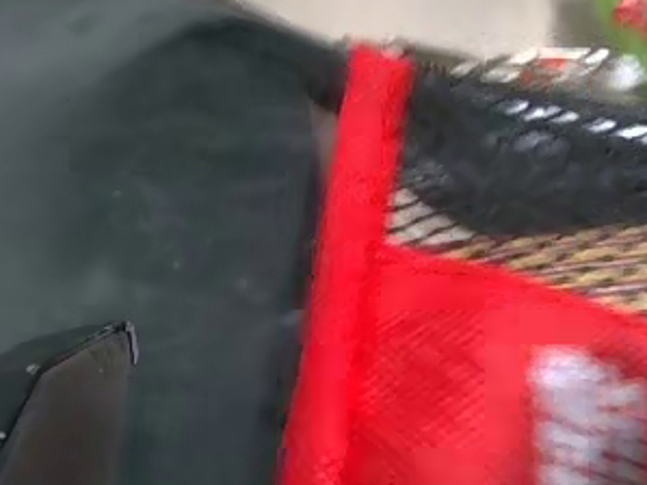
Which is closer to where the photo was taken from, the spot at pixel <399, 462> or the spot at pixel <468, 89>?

Weighing the spot at pixel <399, 462> against the spot at pixel <468, 89> for camera distance, the nearer is the spot at pixel <399, 462>.

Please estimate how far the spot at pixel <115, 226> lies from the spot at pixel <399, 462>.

The real-world distance between the spot at pixel <115, 226> and the spot at pixel <399, 462> is approximately 5.9 centimetres.

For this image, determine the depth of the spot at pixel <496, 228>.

The z-distance from the camera to the spot at pixel <496, 228> is 13.3 centimetres.

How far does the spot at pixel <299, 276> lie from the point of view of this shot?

The distance from the camera to the spot at pixel <299, 276> is 12.2 centimetres.

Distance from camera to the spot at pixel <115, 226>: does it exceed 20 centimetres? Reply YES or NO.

NO

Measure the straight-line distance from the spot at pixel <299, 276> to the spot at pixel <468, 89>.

Going straight from the spot at pixel <299, 276> to the spot at pixel <468, 89> covers 4.5 centimetres.

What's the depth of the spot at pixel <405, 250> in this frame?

Seen from the camera, the spot at pixel <405, 250> lies at a depth of 12.8 centimetres.

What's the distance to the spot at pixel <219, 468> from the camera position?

The camera sees the spot at pixel <219, 468> at a depth of 10.8 centimetres.

